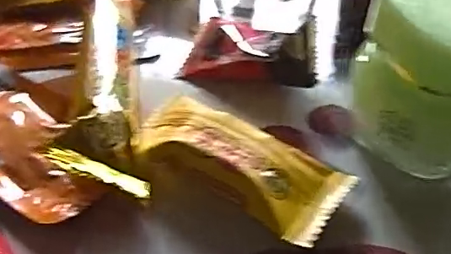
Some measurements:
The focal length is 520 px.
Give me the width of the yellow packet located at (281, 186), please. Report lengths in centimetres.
Around 2.6 centimeters, I'd say.
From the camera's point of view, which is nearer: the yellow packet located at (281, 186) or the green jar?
Looks like the green jar.
